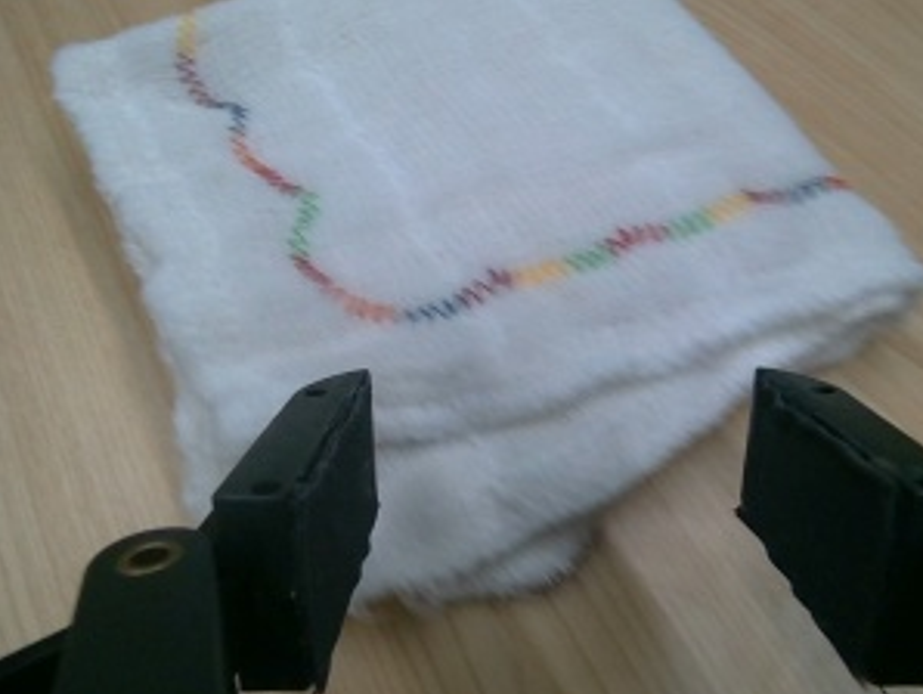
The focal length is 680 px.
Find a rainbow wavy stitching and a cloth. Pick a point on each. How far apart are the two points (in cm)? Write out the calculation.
Rainbow wavy stitching: at (633, 237), depth ≈ 13.3 cm
Cloth: at (484, 196), depth ≈ 13.6 cm
Difference across the image ≈ 3.1 cm
Depth difference = 13.6 - 13.3 = 0.3 cm
Straight-line distance = √(difference across the image² + depth difference²) = √(3.1² + 0.3²) = 3.1 cm
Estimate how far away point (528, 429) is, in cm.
12.2
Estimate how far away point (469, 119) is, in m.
0.143
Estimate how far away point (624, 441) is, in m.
0.123
